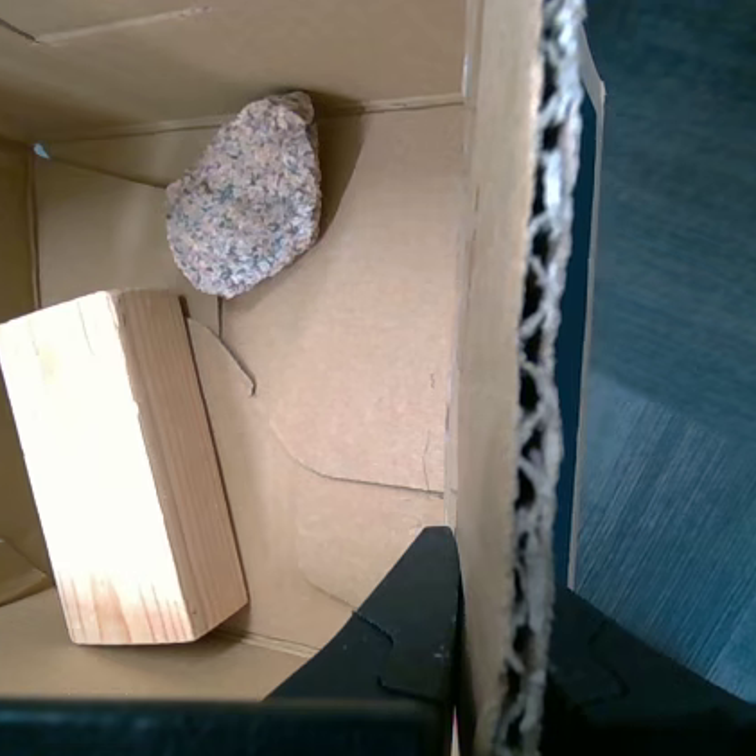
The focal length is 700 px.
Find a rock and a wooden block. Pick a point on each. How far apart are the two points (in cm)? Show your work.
Rock: at (245, 210), depth ≈ 22.8 cm
Wooden block: at (101, 374), depth ≈ 23.2 cm
Difference across the image ≈ 7.2 cm
Depth difference = 23.2 - 22.8 = 0.4 cm
Total distance = sqrt(difference across the image^2 + depth difference^2) = sqrt(7.2^2 + 0.4^2) = 7.2 cm
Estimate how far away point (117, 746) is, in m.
0.034
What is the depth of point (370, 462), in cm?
24.1
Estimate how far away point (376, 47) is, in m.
0.182
